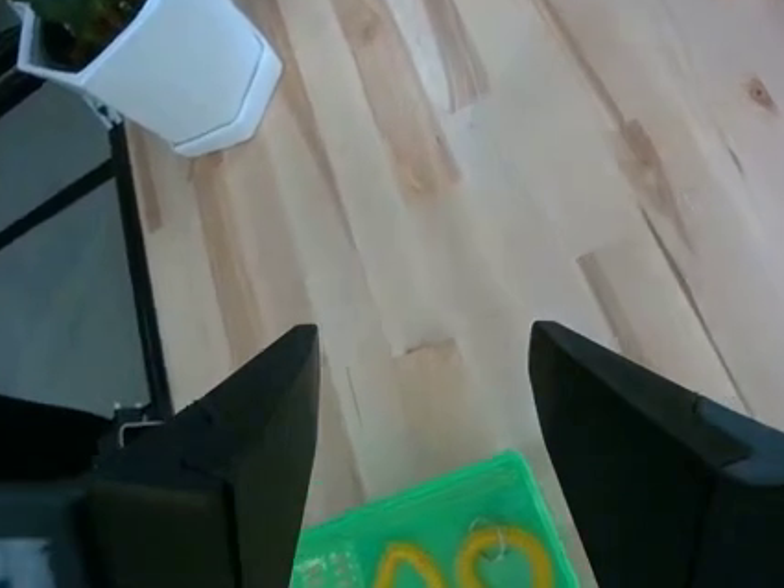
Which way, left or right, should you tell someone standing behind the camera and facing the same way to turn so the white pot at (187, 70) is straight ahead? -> left
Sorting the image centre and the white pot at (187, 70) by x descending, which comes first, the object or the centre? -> the centre
